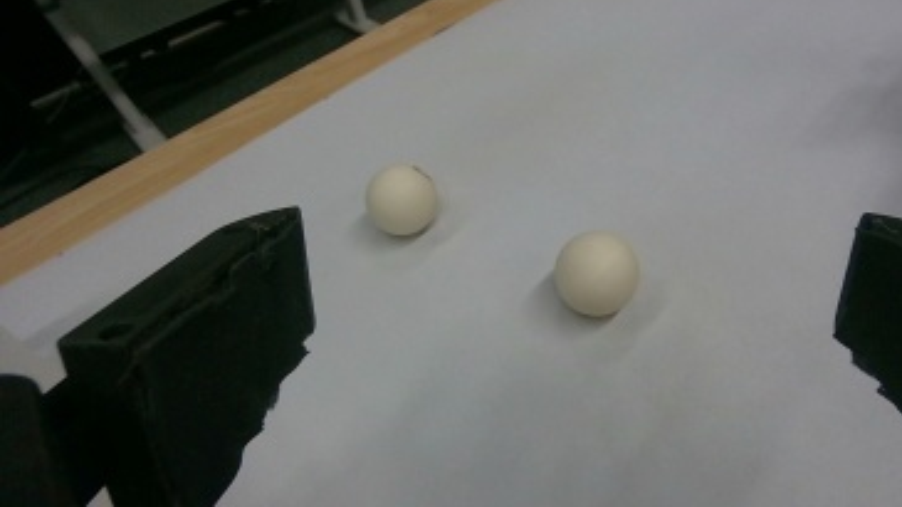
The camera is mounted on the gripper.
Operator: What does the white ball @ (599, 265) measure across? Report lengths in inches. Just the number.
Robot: 1.5
